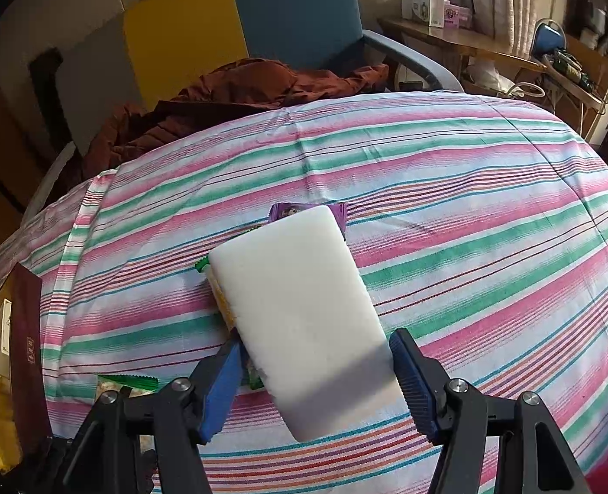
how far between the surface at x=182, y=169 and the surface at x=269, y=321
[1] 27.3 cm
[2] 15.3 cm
[1]

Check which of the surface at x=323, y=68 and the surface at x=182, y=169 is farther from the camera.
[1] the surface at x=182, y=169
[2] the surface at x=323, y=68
[2]

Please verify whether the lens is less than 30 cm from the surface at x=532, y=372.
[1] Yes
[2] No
[1]

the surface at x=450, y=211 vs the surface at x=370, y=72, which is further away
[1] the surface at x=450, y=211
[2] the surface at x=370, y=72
[2]

